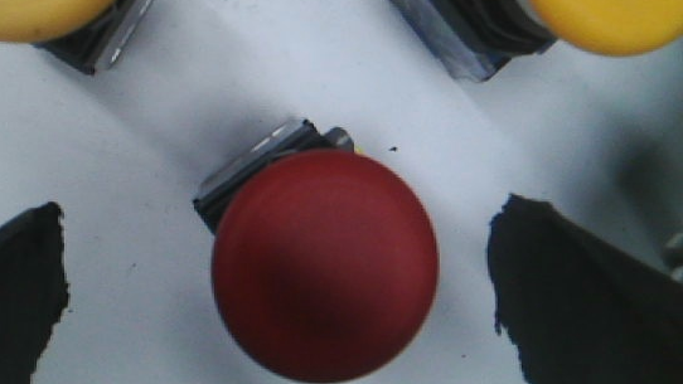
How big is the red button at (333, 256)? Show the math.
Real size ≈ 3.8 cm
Edge pixels: (242, 348), (405, 185)
Apparent size = √((405 - 242)² + (348 - 185)²) = 231 px
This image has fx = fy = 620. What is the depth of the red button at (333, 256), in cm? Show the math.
Distance = focal length × real size / apparent size = 620 × 3.8 / 231 = 10.2 cm
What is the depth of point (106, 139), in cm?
16.9
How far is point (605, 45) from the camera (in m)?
0.109
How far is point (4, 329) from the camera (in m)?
0.085
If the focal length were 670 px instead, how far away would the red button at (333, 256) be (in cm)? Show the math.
Distance = focal length × real size / apparent size = 670 × 3.8 / 231 = 11.0 cm
